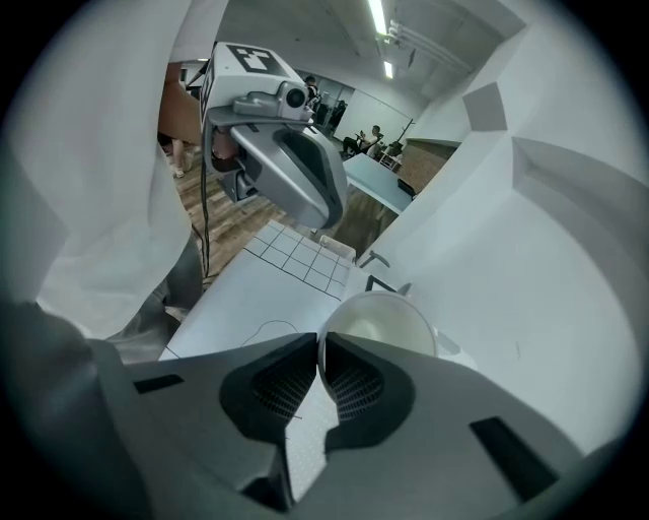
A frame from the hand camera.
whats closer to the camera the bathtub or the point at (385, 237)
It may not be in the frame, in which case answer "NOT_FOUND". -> NOT_FOUND
